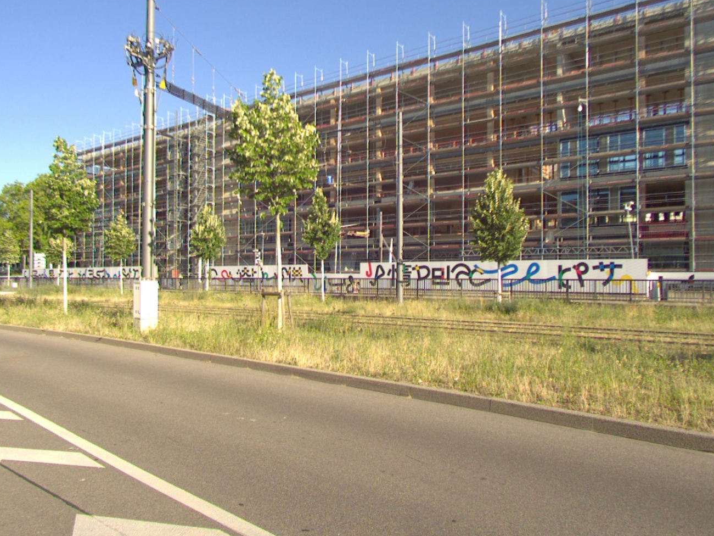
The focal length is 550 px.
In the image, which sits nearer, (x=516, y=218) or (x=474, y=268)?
(x=516, y=218)

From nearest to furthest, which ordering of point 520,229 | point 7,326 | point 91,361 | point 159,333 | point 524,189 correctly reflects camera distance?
point 91,361
point 159,333
point 7,326
point 520,229
point 524,189

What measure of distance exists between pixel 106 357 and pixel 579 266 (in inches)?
1281

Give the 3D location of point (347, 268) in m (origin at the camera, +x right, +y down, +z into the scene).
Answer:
(-1.08, 0.01, 53.39)

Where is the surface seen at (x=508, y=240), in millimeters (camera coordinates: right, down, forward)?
(6609, -1176, 25039)

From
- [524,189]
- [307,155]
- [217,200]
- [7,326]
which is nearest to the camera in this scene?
[307,155]

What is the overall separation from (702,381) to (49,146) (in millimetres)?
19115

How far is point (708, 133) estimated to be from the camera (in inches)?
1534

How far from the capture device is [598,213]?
4064 centimetres

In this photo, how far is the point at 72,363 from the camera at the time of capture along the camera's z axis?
882 centimetres

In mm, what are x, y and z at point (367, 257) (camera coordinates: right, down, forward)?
(837, -934, 50994)

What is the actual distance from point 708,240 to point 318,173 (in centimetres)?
3474

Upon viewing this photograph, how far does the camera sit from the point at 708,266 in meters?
38.8

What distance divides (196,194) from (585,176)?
4425 centimetres

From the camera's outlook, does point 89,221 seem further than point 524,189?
No

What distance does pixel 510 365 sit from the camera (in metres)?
8.62

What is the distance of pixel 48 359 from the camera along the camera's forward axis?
914 centimetres

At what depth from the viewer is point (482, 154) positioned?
155 feet

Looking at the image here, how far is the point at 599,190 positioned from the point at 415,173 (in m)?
17.8

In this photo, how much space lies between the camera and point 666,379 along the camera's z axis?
25.9 ft

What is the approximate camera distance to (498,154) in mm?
47787

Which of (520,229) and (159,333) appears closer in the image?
(159,333)

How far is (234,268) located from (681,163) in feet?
133
